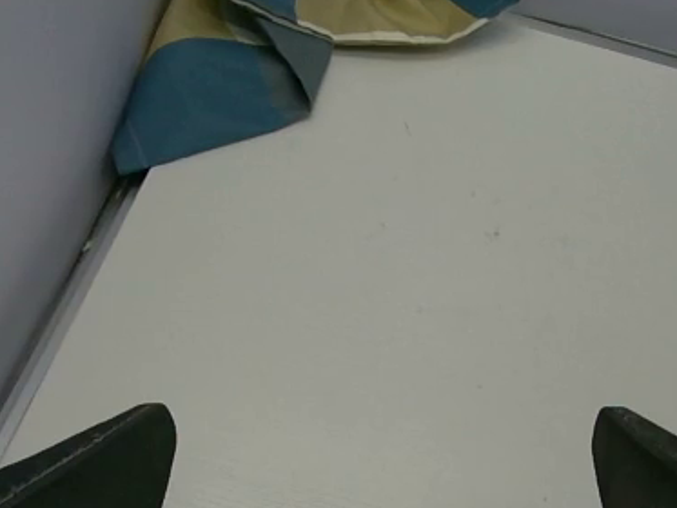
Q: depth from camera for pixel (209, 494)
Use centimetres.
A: 44.4 centimetres from the camera.
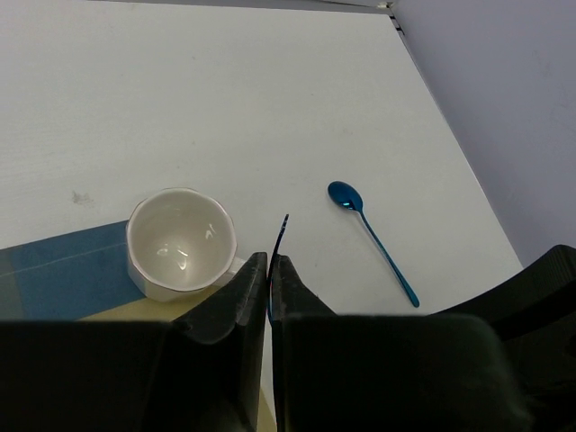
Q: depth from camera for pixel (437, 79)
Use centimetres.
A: 70.5 centimetres from the camera.
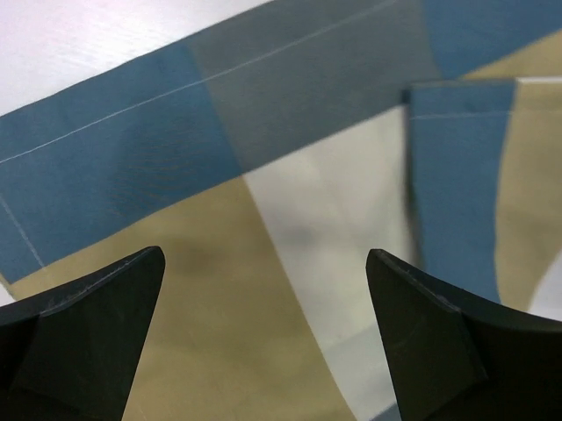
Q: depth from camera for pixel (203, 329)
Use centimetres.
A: 21.1 centimetres from the camera.
